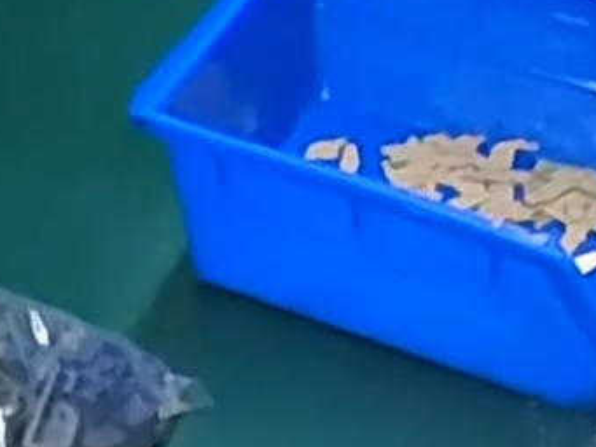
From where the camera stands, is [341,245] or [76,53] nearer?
[341,245]

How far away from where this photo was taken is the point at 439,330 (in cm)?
35.5

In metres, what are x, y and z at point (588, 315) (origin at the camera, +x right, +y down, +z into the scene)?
(0.068, 0.022, 0.314)

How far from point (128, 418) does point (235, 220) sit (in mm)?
58

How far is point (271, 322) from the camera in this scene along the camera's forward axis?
38.1 centimetres

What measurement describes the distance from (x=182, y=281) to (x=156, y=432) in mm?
57

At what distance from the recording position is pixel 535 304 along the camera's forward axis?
0.324m

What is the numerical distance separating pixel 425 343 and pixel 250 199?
0.062m

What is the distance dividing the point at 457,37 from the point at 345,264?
0.302ft

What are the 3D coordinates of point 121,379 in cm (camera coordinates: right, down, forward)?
(-4.5, 4.0, 34.4)

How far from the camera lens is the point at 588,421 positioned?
0.355 m

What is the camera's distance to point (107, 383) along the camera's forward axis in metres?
0.340

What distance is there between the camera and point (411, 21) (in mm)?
407

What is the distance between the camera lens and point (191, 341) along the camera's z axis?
1.246 feet

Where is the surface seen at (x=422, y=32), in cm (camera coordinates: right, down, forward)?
(3.8, -5.8, 40.9)

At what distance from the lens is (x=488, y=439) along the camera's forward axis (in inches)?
14.08

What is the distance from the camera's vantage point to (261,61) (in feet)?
1.324

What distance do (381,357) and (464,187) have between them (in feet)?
0.217

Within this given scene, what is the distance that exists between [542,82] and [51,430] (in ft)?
0.583
